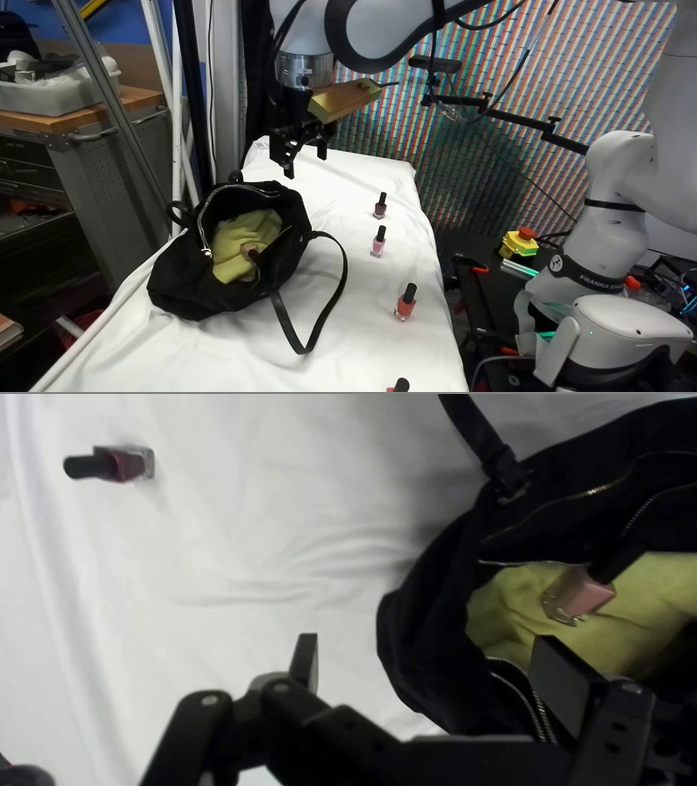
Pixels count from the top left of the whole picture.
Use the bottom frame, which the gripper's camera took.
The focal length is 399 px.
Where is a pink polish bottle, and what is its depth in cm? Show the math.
Pixel: (585, 593)
Endpoints: (584, 566), (609, 601)
Size in pixels = sqrt((609 - 584)^2 + (601 - 566)^2) = 43 px
Actual size ≈ 3.1 cm
Depth = focal length * actual size / size in pixels = 399 * 3.1 / 43 = 28.8 cm
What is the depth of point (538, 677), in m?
0.155
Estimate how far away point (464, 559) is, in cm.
22.6
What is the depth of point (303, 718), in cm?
9.7
